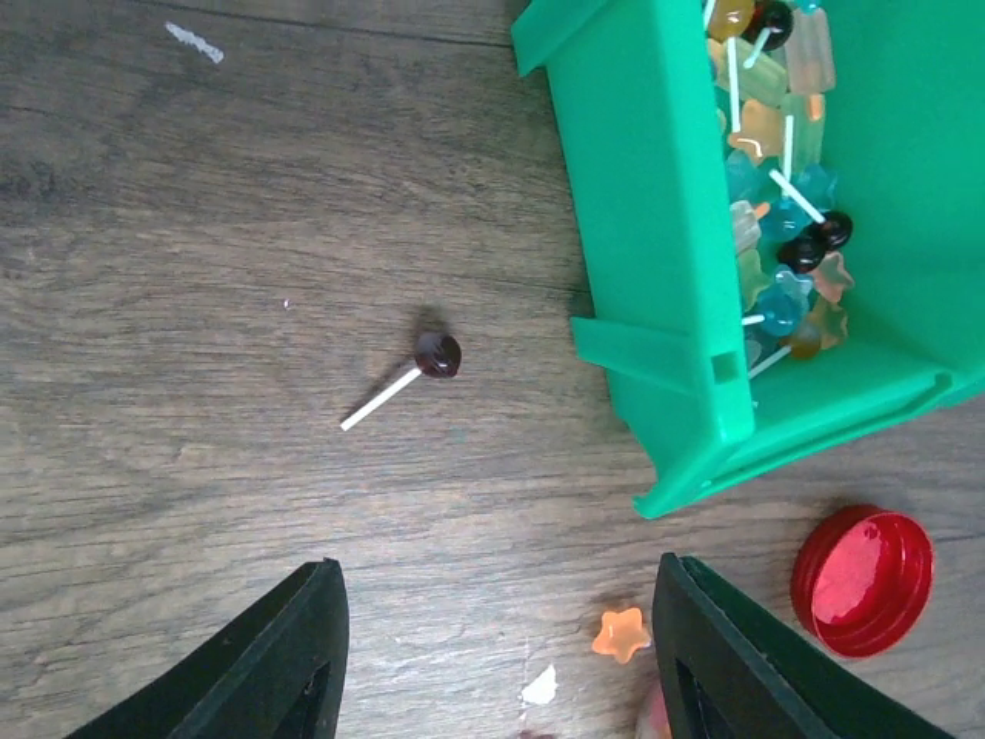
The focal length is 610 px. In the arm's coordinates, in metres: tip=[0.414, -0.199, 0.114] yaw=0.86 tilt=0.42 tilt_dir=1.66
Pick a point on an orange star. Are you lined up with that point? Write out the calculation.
Orange star: pixel (622, 631)
Going straight down, the gripper lands at: (405, 443)
Error right in the picture ≈ 0.078 m
Error up in the picture ≈ -0.078 m
Picture right, in the arm's axes = (cos(yaw), sin(yaw)) = (cos(0.86), sin(0.86)) = (0.652, 0.758)
Picture up, in the arm's axes = (-sin(yaw), cos(yaw)) = (-0.758, 0.652)
Move = error right * picture right + error up * picture up = 0.078 * (0.652, 0.758) + (-0.078) * (-0.758, 0.652) = (0.110, 0.008) m
New position = tip + move = (0.414, -0.199) + (0.110, 0.008) = (0.524, -0.191) m
Distance to move = sqrt(0.110^2 + 0.008^2) = 0.110 m
Lined up (within 0.02 m)? 0.110 >= 0.02, so no
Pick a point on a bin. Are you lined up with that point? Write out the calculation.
Bin: pixel (648, 231)
Going straight down, the gripper lands at: (405, 443)
Error right in the picture ≈ 0.051 m
Error up in the picture ≈ 0.061 m
Picture right, in the arm's axes = (cos(yaw), sin(yaw)) = (cos(0.86), sin(0.86)) = (0.652, 0.758)
Picture up, in the arm's axes = (-sin(yaw), cos(yaw)) = (-0.758, 0.652)
Move = error right * picture right + error up * picture up = 0.051 * (0.652, 0.758) + 0.061 * (-0.758, 0.652) = (-0.013, 0.078) m
New position = tip + move = (0.414, -0.199) + (-0.013, 0.078) = (0.401, -0.121) m
Distance to move = sqrt((-0.013)^2 + 0.078^2) = 0.079 m
Lined up (within 0.02 m)? 0.079 >= 0.02, so no
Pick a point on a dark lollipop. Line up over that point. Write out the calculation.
Dark lollipop: pixel (439, 354)
Going straight down, the gripper lands at: (405, 443)
Error right in the picture ≈ 0.009 m
Error up in the picture ≈ 0.030 m
Picture right, in the arm's axes = (cos(yaw), sin(yaw)) = (cos(0.86), sin(0.86)) = (0.652, 0.758)
Picture up, in the arm's axes = (-sin(yaw), cos(yaw)) = (-0.758, 0.652)
Move = error right * picture right + error up * picture up = 0.009 * (0.652, 0.758) + 0.030 * (-0.758, 0.652) = (-0.017, 0.026) m
New position = tip + move = (0.414, -0.199) + (-0.017, 0.026) = (0.397, -0.173) m
Distance to move = sqrt((-0.017)^2 + 0.026^2) = 0.031 m
Lined up already (within 0.02 m)? 0.031 >= 0.02, so no
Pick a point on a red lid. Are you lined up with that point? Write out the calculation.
Red lid: pixel (862, 582)
Going straight down, the gripper lands at: (405, 443)
Error right in the picture ≈ 0.197 m
Error up in the picture ≈ -0.081 m
Picture right, in the arm's axes = (cos(yaw), sin(yaw)) = (cos(0.86), sin(0.86)) = (0.652, 0.758)
Picture up, in the arm's axes = (-sin(yaw), cos(yaw)) = (-0.758, 0.652)
Move = error right * picture right + error up * picture up = 0.197 * (0.652, 0.758) + (-0.081) * (-0.758, 0.652) = (0.190, 0.097) m
New position = tip + move = (0.414, -0.199) + (0.190, 0.097) = (0.604, -0.102) m
Distance to move = sqrt(0.190^2 + 0.097^2) = 0.213 m
Lined up (within 0.02 m)? 0.213 >= 0.02, so no
